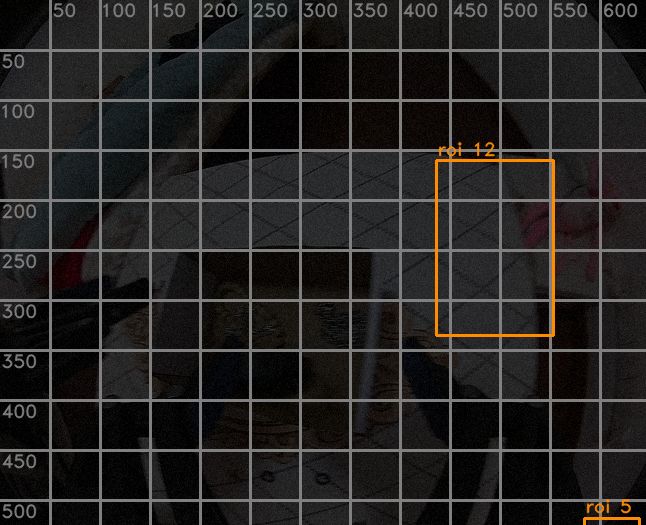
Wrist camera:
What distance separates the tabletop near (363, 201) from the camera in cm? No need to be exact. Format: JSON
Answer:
{"answer_cm": 26}
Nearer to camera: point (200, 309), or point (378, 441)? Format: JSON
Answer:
{"answer": "point (378, 441)"}
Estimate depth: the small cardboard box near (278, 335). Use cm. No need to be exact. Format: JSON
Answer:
{"answer_cm": 22}
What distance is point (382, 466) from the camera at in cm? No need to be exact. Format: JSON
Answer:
{"answer_cm": 16}
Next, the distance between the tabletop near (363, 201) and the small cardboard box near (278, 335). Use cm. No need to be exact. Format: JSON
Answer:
{"answer_cm": 16}
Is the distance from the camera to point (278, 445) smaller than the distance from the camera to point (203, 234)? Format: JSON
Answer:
{"answer": true}
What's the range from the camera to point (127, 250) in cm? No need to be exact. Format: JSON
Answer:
{"answer_cm": 35}
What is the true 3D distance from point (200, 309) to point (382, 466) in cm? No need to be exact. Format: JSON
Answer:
{"answer_cm": 23}
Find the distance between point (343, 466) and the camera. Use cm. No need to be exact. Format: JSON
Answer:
{"answer_cm": 17}
